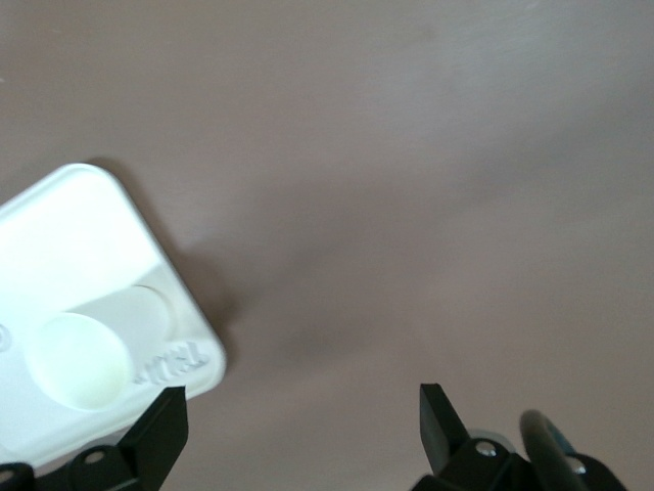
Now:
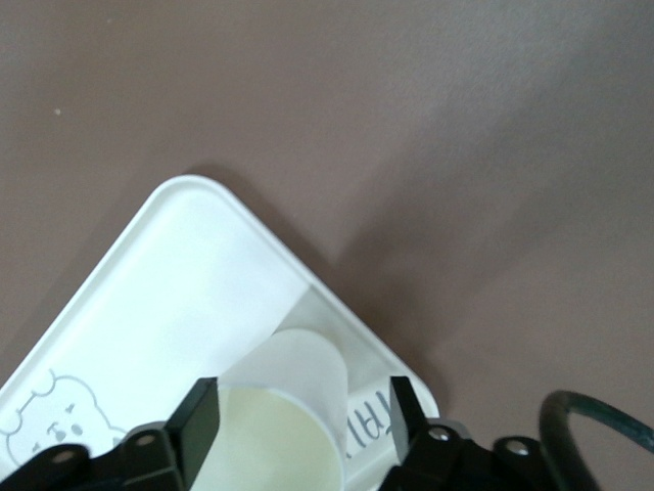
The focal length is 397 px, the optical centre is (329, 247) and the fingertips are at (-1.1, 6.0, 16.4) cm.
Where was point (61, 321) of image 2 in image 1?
out of view
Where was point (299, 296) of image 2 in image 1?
[153, 267]
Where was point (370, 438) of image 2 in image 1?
[179, 370]
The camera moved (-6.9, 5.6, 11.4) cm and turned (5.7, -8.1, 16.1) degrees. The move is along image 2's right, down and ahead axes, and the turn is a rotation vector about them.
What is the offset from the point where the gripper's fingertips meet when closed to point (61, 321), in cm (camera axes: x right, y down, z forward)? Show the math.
Same point in image 1: out of view, so can't triangulate
Estimated depth ≈ 25.9 cm
Right of the camera ≈ -17.7 cm
Down from the camera ≈ 4.9 cm
Offset = (right, down, depth) - fingertips = (-17.7, 4.9, 25.9) - (-1.1, 6.0, 16.4) = (-16.6, -1.1, 9.5) cm
Would closing now pinch that exact spot? no
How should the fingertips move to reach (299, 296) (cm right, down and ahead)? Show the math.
Same point in image 1: (153, 267)
Lens distortion: small
Corrected for the turn = (153, 267) rotated by (-5.7, 8.1, -16.1) degrees = (231, 344)
Shift in x = 231 - 299 = -68 px
Pixels from centre = 231 - 329 = -98 px
Depth = (focal length × move right - pixels from centre × move ahead) / shift = (397 × (-6.9) - (-98) × 11.4) / (-68) = (-2739.3 - (-1117.2)) / (-68) = -1622.1 / (-68) = 23.9 cm
Right of the camera = (x - centre x) × depth / focal length = (299 - 329) × 23.9 / 397 = -1.8 cm
Down from the camera = (y - centre y) × depth / focal length = (296 - 247) × 23.9 / 397 = 2.9 cm
Offset = (right, down, depth) - fingertips = (-1.8, 2.9, 23.9) - (-1.1, 6.0, 16.4) = (-0.7, -3.1, 7.5) cm
Would closing now pinch that exact spot? no
